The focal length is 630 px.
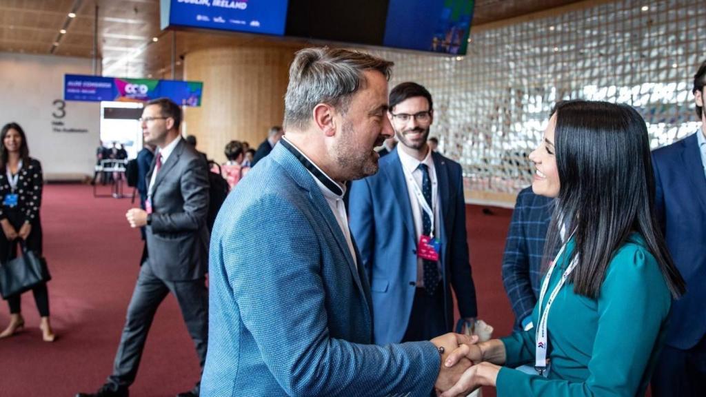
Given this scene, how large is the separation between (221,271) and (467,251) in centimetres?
188

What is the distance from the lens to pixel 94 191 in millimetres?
18391

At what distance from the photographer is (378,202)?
2820mm

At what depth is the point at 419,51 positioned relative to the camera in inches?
261

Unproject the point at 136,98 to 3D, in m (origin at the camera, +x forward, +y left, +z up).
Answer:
(15.04, 5.14, 2.38)

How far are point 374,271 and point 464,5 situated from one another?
456cm

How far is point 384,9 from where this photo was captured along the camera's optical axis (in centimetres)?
605

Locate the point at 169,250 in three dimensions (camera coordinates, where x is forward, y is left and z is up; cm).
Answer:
(351, 102, -29)

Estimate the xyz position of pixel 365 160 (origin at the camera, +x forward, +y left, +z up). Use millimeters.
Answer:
(1491, -30, 88)

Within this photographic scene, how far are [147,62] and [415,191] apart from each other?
2205 cm

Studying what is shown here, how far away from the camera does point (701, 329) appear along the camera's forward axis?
214 cm

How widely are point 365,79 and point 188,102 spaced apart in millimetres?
14846

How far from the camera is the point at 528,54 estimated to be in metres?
14.0

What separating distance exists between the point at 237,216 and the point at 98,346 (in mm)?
3921

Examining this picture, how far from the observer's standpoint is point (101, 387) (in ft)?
11.7

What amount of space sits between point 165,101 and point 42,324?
2334 mm

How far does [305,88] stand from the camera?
1465mm

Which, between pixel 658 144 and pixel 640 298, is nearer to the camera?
pixel 640 298

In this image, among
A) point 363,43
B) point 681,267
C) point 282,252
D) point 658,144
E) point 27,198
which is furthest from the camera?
point 658,144

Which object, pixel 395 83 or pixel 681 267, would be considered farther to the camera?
pixel 395 83

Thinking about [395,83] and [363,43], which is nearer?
[363,43]

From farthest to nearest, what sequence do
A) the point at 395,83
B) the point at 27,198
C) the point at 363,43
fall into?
the point at 395,83, the point at 363,43, the point at 27,198

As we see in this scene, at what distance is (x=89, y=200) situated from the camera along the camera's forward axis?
16750mm
